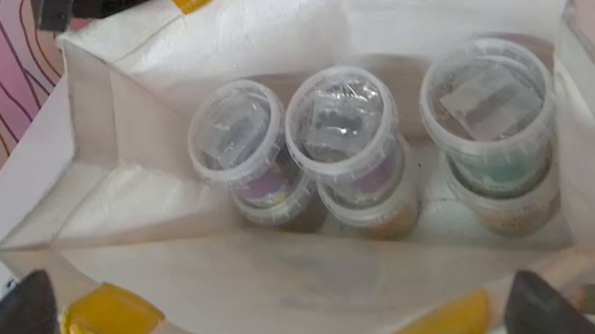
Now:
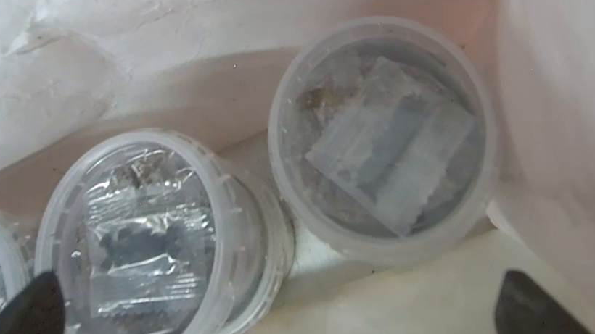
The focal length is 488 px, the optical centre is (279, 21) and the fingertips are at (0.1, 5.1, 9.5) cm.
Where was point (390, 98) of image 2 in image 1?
[494, 83]
